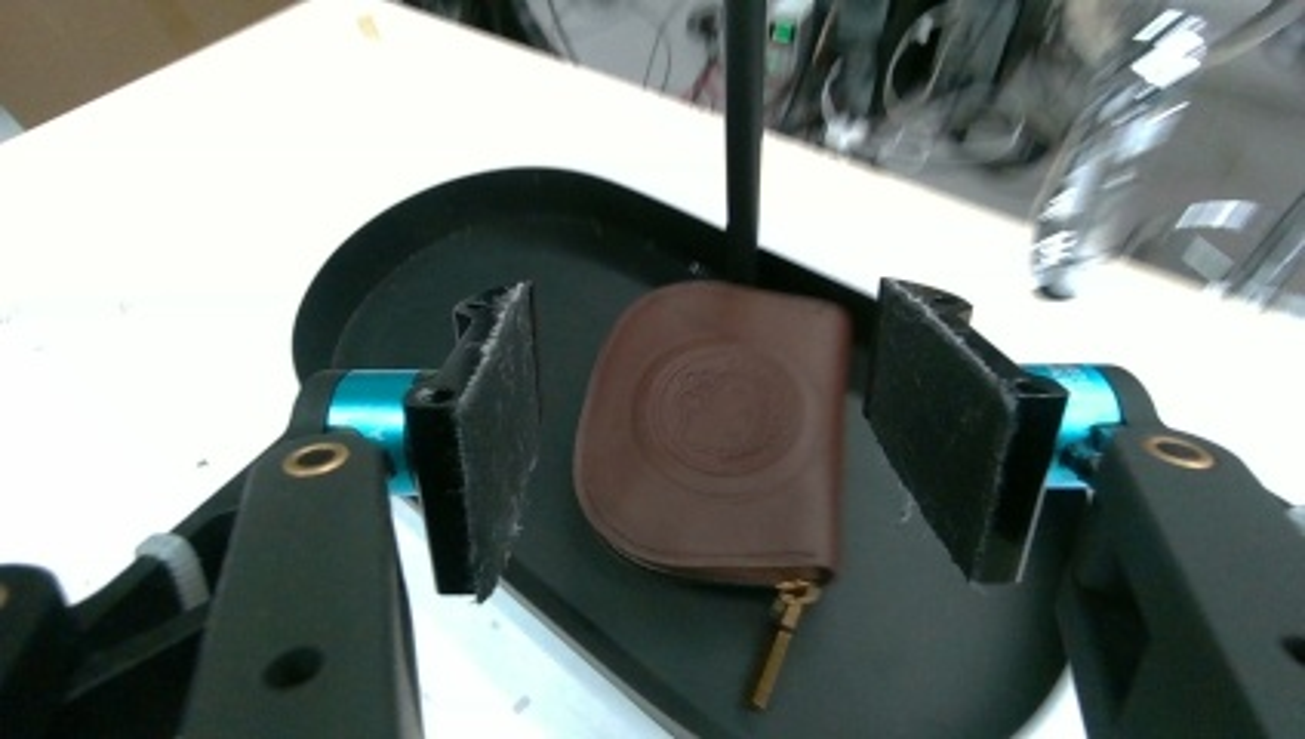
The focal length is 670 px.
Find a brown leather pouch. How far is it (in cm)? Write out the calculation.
Pixel: (709, 438)
Endpoints: (579, 425), (840, 438)
Size in pixels = √((840 − 579)² + (438 − 425)²) = 261 px
Real size ≈ 8.3 cm
Depth = focal length × real size / size in pixels = 670 × 8.3 / 261 = 21.3 cm
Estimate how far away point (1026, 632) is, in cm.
19.3
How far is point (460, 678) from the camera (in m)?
0.199
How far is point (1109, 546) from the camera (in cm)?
7.2
